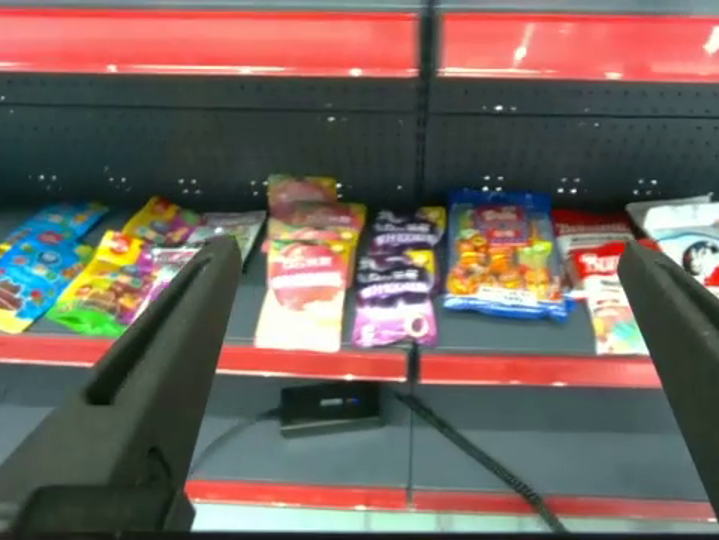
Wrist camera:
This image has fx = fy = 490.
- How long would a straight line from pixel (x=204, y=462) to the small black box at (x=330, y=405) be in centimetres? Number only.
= 25.1
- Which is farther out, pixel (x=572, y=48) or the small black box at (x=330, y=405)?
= small black box at (x=330, y=405)
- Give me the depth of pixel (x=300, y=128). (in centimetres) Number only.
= 73.4
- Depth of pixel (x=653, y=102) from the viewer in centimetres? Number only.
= 64.8
